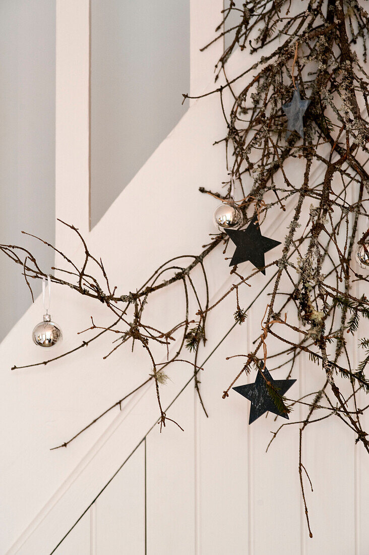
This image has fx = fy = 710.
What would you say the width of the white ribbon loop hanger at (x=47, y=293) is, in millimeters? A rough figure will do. 12 mm
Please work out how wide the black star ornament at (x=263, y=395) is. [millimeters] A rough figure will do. 71 mm
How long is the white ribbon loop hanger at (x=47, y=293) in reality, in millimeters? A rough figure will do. 53 mm
